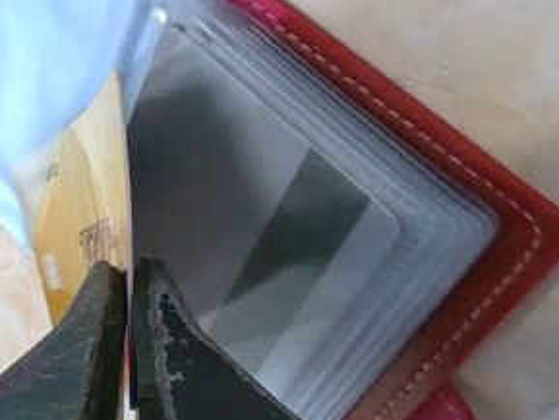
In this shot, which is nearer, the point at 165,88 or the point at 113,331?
the point at 113,331

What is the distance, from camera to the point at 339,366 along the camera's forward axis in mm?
151

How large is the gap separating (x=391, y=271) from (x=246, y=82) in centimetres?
3.8

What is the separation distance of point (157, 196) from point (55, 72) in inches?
1.53

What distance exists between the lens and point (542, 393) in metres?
0.147

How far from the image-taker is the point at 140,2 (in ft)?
0.491

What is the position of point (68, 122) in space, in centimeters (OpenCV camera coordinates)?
(-4.4, -1.8, 17.1)

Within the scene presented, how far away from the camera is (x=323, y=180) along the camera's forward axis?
0.134 meters

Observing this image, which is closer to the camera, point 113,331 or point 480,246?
point 113,331

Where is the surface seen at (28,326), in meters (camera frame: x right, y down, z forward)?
(-0.073, 0.033, 0.236)

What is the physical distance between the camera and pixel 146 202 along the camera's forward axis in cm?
16.0

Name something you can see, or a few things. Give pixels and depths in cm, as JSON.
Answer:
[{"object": "greyish card", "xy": [275, 242], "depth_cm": 14.5}]

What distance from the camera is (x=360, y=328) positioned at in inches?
5.65

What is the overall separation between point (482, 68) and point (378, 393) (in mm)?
63

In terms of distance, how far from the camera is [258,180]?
0.467 ft

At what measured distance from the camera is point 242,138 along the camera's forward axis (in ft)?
0.462

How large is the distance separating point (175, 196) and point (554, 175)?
6.5 centimetres
